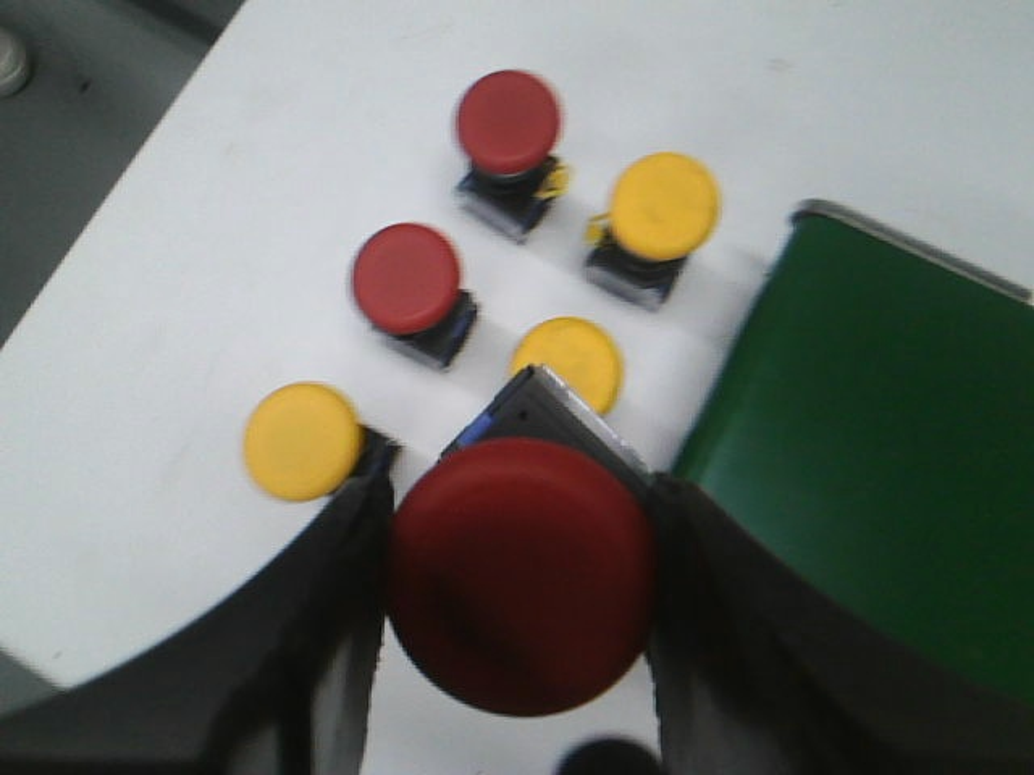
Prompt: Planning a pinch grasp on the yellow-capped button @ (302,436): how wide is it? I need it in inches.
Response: Best guess: 1.5 inches.

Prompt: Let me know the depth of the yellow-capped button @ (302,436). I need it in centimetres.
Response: Close to 25.6 centimetres.

